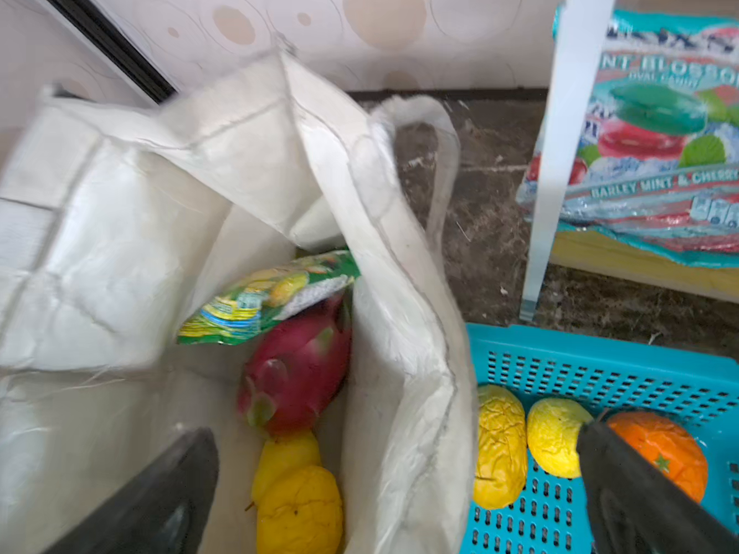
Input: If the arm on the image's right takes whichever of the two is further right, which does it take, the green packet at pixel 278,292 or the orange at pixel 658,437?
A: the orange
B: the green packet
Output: A
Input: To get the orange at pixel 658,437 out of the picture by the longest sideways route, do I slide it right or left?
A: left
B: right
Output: A
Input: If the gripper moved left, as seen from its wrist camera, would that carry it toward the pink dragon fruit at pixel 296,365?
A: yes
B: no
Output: A
